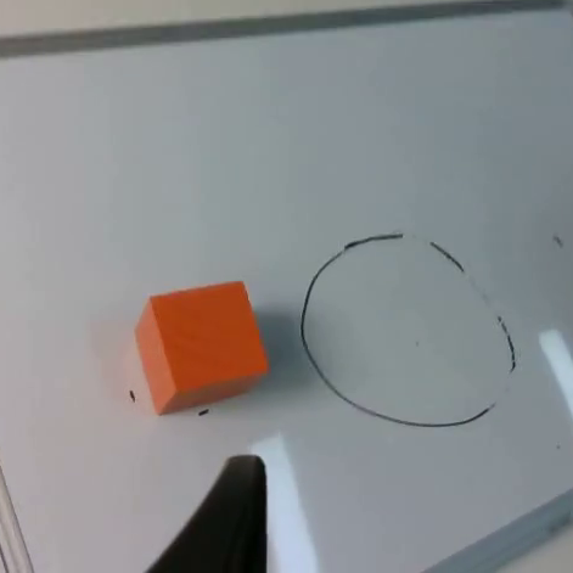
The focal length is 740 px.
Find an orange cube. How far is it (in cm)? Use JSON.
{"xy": [202, 350], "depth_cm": 35.0}
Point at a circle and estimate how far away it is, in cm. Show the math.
Position in the image: (404, 341)
Edge pixels: (339, 252), (467, 422)
Apparent span = √((467 − 339)² + (422 − 252)²) = 213 px
Real span ≈ 13.0 cm
Depth = focal length × real span / apparent span = 740 × 13.0 / 213 = 45.2 cm
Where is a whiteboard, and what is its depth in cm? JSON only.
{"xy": [88, 183], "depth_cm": 42.6}
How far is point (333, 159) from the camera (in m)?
0.497
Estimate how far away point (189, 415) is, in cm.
39.0
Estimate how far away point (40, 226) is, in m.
0.405
